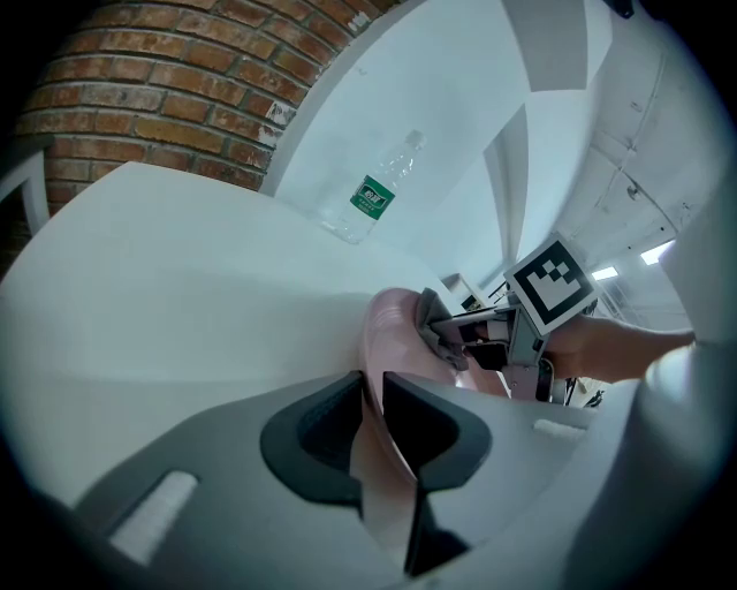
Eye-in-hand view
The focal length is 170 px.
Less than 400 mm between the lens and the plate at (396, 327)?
yep
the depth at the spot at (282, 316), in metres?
Roughly 0.132 m.
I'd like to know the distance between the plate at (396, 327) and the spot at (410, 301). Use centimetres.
Somewhere around 4.3 cm.
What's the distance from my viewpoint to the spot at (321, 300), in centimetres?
17.4 cm or so.
